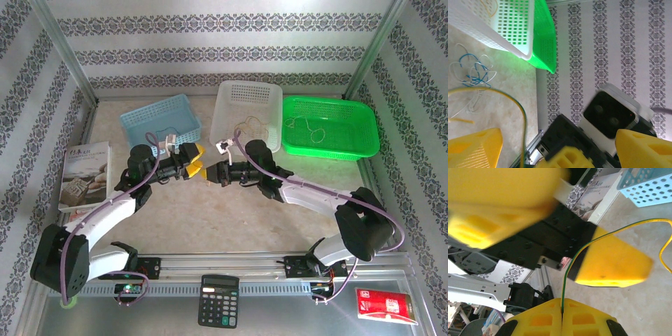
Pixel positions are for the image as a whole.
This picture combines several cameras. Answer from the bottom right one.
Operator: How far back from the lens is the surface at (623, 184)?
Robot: approx. 33.5 centimeters
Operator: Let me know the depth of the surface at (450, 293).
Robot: approx. 32.0 centimeters
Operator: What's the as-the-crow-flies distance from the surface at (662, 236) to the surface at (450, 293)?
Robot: approx. 48.8 centimeters
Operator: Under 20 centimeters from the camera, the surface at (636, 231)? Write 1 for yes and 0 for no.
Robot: 0
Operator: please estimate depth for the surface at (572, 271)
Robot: approx. 13.6 centimeters
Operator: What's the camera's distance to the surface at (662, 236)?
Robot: approx. 27.8 centimeters
